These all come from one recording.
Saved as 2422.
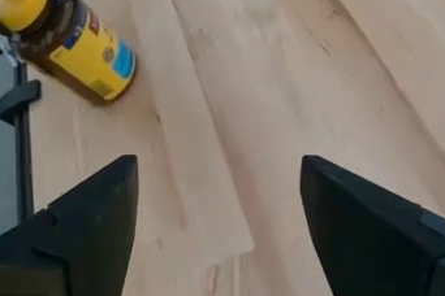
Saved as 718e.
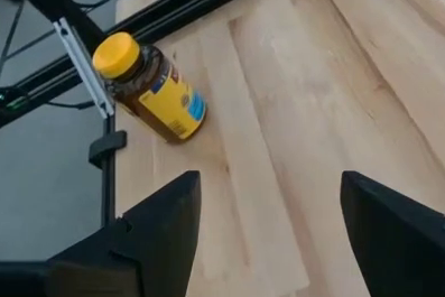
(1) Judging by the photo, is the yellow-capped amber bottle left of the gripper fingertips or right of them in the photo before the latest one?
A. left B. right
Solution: A
